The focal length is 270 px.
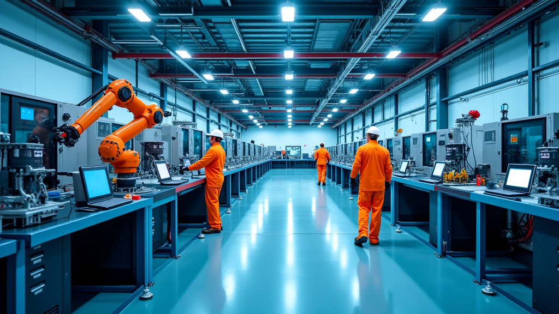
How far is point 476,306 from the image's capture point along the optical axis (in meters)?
2.03

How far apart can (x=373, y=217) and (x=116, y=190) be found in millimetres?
2785

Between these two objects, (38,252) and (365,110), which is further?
(365,110)

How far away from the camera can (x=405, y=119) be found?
9.34 m

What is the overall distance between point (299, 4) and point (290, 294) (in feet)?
14.1

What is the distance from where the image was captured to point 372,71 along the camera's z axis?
7.05 m

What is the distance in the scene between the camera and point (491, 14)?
4559 millimetres

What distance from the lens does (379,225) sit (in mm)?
3391

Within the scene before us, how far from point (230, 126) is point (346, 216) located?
1417 centimetres

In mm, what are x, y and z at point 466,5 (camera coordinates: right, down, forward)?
(3076, -2492, 4488)

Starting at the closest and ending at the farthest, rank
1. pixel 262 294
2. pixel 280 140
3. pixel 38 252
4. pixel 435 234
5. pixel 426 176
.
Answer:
pixel 38 252 < pixel 262 294 < pixel 435 234 < pixel 426 176 < pixel 280 140

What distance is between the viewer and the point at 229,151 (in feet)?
22.5

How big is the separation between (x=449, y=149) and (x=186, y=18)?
15.7ft

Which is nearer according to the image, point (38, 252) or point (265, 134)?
point (38, 252)

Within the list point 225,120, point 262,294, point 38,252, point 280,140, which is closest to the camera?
point 38,252

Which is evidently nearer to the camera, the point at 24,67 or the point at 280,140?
the point at 24,67

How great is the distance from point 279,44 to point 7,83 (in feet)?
16.4

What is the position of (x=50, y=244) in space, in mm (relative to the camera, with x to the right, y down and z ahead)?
(-1298, 497, 1546)

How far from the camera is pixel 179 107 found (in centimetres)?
960

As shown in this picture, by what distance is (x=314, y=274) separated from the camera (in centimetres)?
257

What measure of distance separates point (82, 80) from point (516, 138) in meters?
6.71

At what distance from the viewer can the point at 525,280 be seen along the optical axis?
96.8 inches

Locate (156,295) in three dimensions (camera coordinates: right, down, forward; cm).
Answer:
(-99, 112, 220)
